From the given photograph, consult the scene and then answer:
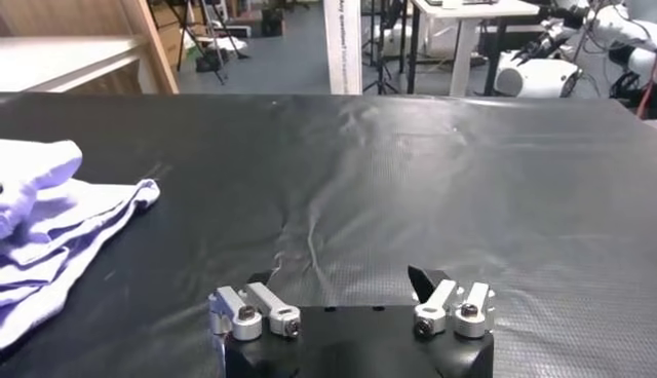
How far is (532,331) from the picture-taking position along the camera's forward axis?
0.22 metres

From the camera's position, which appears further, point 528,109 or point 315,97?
point 315,97

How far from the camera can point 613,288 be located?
9.59 inches

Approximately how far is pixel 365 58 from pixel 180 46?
2.05m

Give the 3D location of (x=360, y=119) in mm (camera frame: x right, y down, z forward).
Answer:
(44, -108, 490)

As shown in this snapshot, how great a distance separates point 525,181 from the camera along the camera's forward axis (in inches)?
13.83

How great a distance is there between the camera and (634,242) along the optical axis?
0.28 m

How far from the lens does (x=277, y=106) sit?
1.793 feet

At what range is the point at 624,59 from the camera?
1.47m

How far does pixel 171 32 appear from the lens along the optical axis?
3.61 m

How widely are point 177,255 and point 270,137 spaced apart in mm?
220

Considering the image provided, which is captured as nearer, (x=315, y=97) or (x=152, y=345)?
(x=152, y=345)

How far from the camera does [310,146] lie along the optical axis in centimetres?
43.7

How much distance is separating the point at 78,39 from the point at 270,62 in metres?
2.67

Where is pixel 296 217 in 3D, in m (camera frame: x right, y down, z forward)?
(-0.033, 0.022, 0.326)

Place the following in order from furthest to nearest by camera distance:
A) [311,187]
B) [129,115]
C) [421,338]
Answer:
[129,115], [311,187], [421,338]

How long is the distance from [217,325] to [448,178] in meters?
0.28

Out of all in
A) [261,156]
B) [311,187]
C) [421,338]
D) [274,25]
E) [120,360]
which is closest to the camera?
[421,338]

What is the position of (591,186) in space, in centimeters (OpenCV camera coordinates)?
(26.5, -0.8, 33.9)

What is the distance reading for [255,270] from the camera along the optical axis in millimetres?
275

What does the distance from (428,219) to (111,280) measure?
0.913 feet

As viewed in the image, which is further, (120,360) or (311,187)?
(311,187)

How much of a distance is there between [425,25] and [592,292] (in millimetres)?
3493
